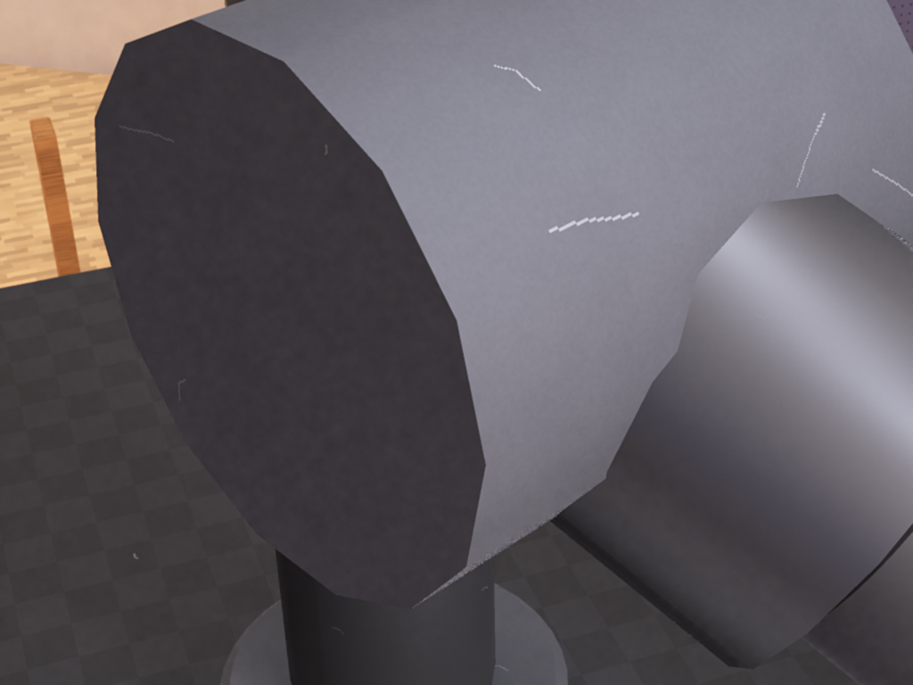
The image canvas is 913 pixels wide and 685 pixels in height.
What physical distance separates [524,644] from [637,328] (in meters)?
0.351

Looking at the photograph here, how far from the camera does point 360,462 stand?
0.225 m

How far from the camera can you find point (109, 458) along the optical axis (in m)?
0.700

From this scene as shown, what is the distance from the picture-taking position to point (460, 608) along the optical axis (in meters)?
0.494

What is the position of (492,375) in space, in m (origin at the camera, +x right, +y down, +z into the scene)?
(0.004, 0.004, 0.200)

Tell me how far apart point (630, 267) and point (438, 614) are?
294 mm

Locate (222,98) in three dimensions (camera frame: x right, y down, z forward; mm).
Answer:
(-30, -32, 214)

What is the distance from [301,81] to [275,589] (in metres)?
0.451

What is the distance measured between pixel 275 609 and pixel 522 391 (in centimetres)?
38.2

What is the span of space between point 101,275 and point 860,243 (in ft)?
2.095

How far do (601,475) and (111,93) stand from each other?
89 mm

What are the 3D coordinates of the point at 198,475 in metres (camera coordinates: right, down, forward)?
(-0.108, 0.056, 0.689)

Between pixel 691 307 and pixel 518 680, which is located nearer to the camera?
pixel 691 307

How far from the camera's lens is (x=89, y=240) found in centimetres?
272.0

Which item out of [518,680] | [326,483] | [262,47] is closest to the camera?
[262,47]

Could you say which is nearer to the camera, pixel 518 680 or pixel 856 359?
pixel 856 359

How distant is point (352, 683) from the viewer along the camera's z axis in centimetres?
50.2

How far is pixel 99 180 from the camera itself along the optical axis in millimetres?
251

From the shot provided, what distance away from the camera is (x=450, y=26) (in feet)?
0.695

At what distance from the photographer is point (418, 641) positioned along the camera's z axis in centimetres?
49.1

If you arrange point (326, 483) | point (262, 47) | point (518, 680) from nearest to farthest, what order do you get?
point (262, 47), point (326, 483), point (518, 680)

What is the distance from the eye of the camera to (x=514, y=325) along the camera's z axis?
20.1 cm

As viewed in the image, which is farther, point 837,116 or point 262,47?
point 837,116
